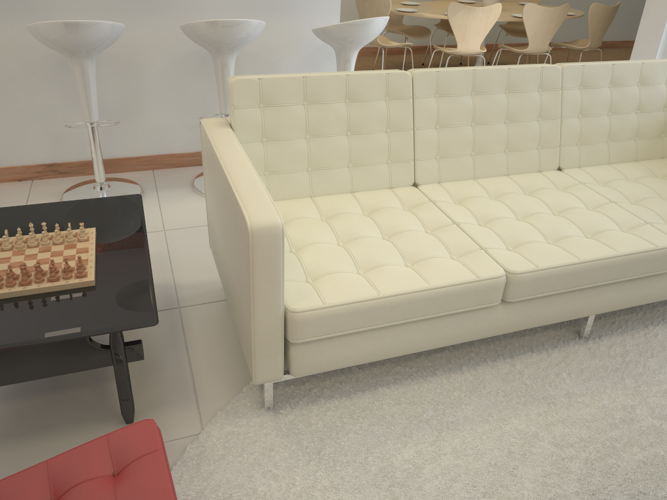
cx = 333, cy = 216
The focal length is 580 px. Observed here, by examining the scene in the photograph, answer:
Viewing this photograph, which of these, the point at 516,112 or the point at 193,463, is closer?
the point at 193,463

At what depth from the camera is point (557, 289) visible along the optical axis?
6.80 ft

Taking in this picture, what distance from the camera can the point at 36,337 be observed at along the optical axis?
1.60 m

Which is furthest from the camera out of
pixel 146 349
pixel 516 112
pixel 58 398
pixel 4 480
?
pixel 516 112

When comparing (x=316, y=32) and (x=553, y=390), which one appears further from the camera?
(x=316, y=32)

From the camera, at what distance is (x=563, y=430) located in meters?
1.92

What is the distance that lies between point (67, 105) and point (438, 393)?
8.77 ft

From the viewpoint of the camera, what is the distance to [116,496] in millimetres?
1214

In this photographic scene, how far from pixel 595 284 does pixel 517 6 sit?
5051 millimetres

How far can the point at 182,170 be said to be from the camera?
12.2 feet

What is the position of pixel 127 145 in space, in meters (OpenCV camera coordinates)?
(-1.28, -0.44, 3.60)

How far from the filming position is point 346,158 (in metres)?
2.43

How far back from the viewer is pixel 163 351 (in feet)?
7.17

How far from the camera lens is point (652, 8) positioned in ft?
15.3

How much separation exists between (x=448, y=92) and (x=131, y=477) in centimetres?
194

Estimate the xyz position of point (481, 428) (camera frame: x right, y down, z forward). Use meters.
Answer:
(0.49, 0.70, 1.91)

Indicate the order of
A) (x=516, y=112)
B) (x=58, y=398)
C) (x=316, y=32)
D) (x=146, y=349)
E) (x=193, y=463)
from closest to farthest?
(x=193, y=463)
(x=58, y=398)
(x=146, y=349)
(x=516, y=112)
(x=316, y=32)

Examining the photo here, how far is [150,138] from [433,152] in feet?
6.33

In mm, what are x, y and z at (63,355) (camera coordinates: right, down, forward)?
(-788, 406, 1683)

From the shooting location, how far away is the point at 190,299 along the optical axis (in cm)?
249

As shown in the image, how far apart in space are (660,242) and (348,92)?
135cm

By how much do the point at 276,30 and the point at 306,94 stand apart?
1444mm

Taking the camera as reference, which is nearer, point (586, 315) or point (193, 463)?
point (193, 463)
